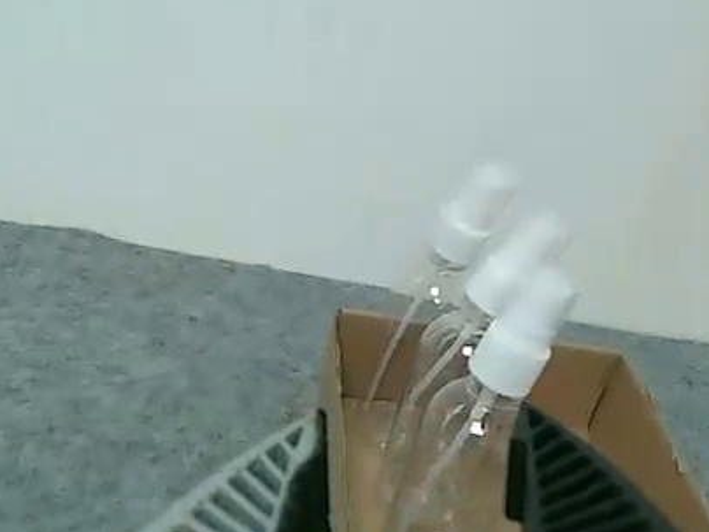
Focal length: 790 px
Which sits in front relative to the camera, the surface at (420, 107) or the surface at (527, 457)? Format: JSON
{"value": "surface at (527, 457)"}

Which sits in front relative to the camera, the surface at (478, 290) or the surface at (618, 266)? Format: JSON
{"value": "surface at (478, 290)"}

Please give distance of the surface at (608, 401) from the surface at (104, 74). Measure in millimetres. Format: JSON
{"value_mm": 336}

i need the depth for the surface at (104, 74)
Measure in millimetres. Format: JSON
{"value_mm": 467}

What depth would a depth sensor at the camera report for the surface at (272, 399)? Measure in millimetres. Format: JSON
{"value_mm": 410}

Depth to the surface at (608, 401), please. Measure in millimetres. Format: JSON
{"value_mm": 420}

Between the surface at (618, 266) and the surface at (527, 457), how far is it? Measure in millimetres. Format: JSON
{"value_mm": 452}

